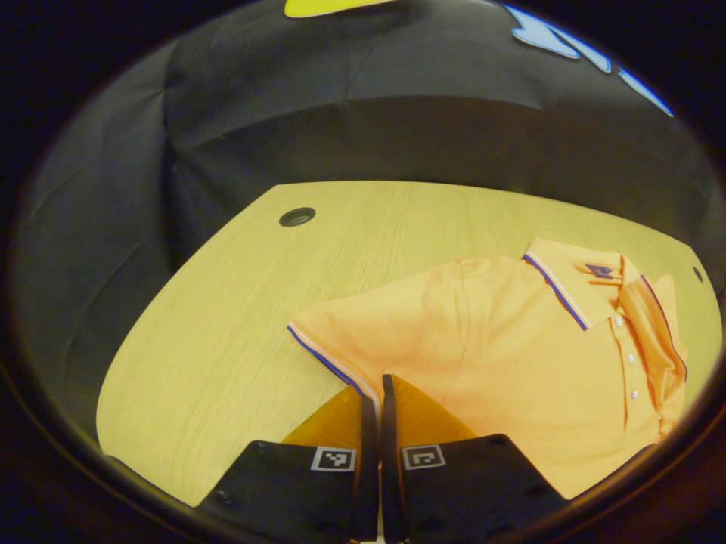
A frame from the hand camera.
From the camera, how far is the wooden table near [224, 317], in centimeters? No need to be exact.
23cm
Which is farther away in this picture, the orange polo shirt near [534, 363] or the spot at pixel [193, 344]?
the spot at pixel [193, 344]
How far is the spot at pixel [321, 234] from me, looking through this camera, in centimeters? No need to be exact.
31cm
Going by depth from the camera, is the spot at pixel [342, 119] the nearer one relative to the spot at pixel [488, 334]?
no
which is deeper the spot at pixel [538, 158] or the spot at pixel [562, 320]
the spot at pixel [538, 158]
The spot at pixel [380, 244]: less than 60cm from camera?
yes
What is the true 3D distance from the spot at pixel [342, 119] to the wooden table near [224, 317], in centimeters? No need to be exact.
39cm
